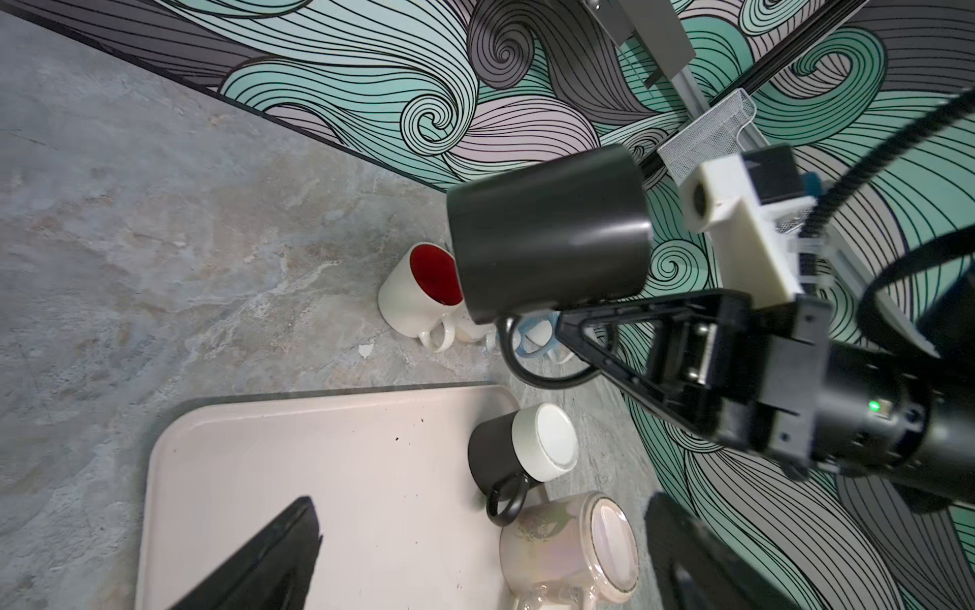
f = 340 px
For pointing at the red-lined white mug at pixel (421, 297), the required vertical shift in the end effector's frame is down.
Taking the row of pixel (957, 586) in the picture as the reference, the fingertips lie above it.
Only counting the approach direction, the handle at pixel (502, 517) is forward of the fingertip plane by 16 centimetres.
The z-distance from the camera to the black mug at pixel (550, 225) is 17 centimetres.
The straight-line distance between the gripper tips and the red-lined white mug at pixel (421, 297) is 30 centimetres.
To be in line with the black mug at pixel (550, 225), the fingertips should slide 4 centimetres to the right.
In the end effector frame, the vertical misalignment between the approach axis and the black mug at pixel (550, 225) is 5 centimetres up.
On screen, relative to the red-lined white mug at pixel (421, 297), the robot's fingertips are lower.
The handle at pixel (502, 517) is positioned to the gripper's right.
